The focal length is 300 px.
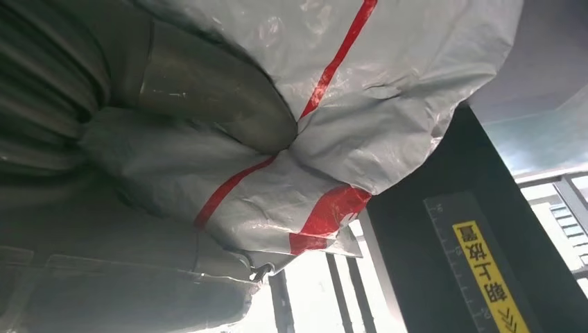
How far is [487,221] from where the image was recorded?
354 mm

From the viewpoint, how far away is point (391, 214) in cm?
33.9

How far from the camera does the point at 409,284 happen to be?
0.32 m
